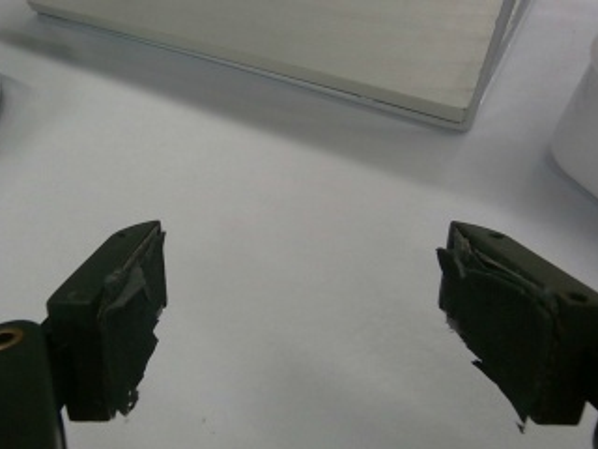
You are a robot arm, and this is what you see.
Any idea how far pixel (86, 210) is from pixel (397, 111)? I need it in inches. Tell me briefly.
The estimated distance from pixel (397, 111) to pixel (86, 210) is 7.4 inches.
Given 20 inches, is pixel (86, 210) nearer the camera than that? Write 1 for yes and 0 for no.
1
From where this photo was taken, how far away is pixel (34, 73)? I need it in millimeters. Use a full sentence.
Relative to the camera, pixel (34, 73) sits at a depth of 306 millimeters.
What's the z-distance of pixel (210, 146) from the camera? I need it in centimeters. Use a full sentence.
Relative to the camera, pixel (210, 146) sits at a depth of 24.2 centimeters.
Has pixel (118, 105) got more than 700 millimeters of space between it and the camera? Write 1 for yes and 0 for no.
0
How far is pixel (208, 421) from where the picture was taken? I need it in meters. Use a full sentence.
From the viewpoint of this photo, pixel (208, 421) is 0.156 meters away.
